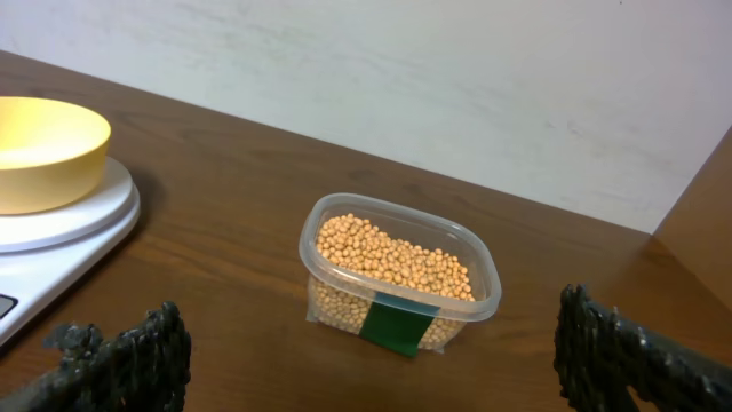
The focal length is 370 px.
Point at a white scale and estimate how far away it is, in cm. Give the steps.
Position in the image: (57, 240)
Edges: (25, 214), (80, 276)
Size in the image = sqrt((80 - 25)**2 + (276 - 214)**2) = 83 px
True size ~ 5.8 cm
Distance from the camera = focal length * true size / size in the image = 370 * 5.8 / 83 = 25.9 cm
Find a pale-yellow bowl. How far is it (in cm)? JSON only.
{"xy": [54, 133], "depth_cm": 31.7}
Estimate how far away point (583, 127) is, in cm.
59.4
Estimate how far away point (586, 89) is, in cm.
56.5
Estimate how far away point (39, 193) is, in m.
0.25
